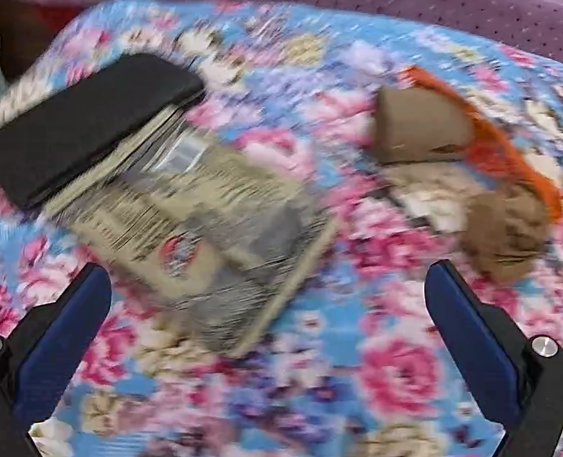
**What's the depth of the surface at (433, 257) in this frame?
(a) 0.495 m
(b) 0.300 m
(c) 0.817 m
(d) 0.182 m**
d

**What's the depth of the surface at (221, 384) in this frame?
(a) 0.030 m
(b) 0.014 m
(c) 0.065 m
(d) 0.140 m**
d

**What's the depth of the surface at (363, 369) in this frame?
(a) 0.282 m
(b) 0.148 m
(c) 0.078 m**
b

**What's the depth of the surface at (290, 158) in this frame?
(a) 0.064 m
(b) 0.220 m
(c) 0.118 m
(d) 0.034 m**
b

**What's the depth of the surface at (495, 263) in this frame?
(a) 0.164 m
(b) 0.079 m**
a

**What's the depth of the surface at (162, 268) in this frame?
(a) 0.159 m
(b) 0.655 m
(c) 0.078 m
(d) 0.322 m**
a

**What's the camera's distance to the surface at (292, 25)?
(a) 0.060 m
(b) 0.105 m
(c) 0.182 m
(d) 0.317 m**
d

